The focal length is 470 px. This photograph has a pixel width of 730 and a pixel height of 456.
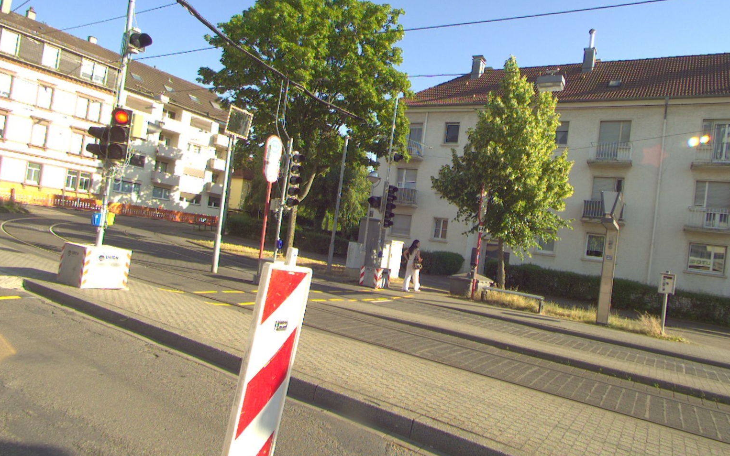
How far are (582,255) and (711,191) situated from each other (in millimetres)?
6445

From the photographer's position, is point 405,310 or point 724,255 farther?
point 724,255

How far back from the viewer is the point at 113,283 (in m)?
7.81

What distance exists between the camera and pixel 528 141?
1337 cm

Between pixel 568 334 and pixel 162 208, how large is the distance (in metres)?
49.6

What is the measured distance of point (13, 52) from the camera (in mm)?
41378

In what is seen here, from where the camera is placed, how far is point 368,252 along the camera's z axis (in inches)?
660

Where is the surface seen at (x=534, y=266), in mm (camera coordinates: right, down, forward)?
(8525, 1860, 23175)

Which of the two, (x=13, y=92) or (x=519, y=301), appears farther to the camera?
(x=13, y=92)

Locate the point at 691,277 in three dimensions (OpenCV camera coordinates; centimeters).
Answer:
(1551, 229, 2144)

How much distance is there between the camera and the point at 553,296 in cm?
2113

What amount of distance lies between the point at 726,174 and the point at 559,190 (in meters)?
12.4

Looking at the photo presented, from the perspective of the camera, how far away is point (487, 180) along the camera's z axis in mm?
14315

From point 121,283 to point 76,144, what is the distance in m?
44.9

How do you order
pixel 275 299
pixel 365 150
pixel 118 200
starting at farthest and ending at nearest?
pixel 118 200, pixel 365 150, pixel 275 299

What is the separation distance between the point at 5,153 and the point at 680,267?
163ft

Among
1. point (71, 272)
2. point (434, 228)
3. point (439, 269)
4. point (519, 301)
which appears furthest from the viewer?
point (434, 228)

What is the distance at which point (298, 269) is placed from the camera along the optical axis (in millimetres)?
17440

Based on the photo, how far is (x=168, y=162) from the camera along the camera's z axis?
2124 inches

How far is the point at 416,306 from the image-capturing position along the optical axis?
12.5 meters

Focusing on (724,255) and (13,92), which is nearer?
(724,255)

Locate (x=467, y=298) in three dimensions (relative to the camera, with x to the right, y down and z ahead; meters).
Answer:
(3.27, 2.14, 14.79)

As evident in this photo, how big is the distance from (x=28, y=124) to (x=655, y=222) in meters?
48.3
